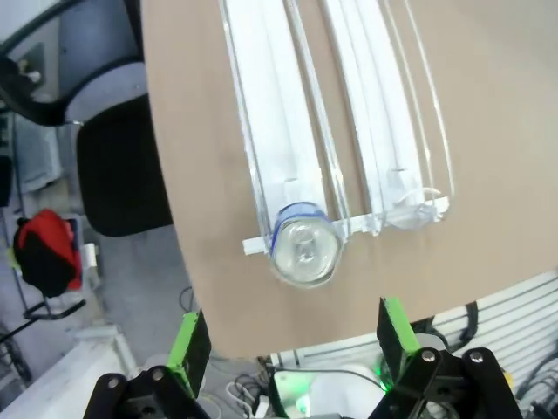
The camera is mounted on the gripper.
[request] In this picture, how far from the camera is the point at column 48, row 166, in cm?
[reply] The camera is 111.2 cm from the point at column 48, row 166.
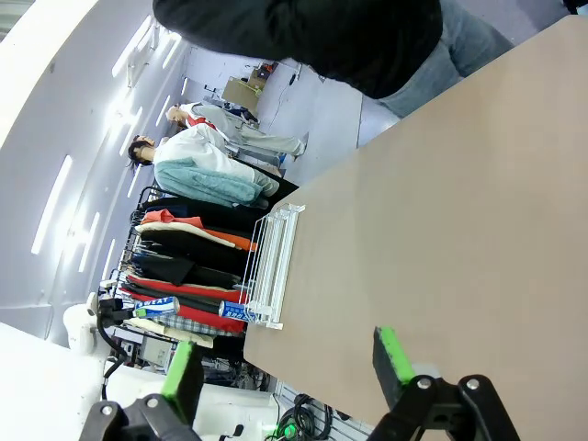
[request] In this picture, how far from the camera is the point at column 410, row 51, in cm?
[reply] The camera is 53.8 cm from the point at column 410, row 51.
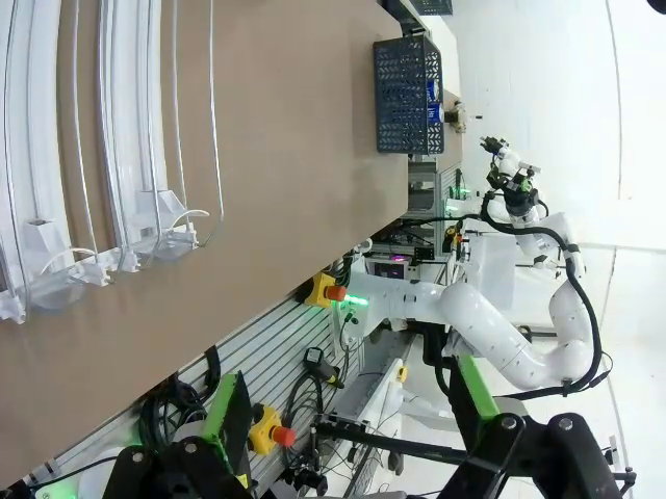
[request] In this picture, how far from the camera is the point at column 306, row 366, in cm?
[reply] The camera is 93.8 cm from the point at column 306, row 366.
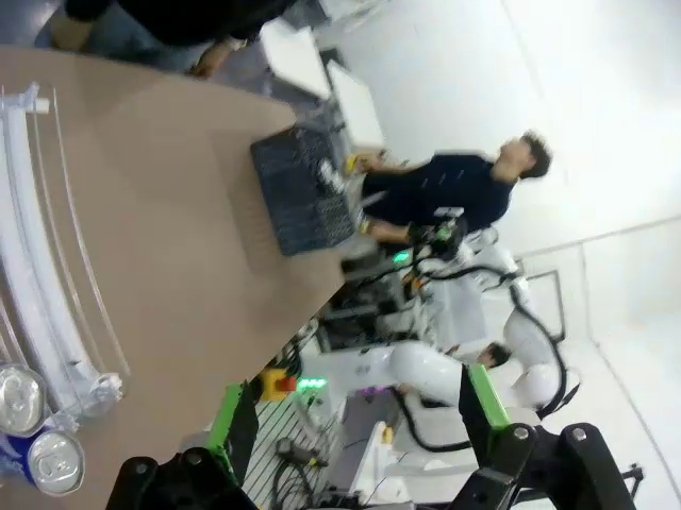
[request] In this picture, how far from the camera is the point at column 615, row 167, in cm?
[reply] The camera is 373.4 cm from the point at column 615, row 167.
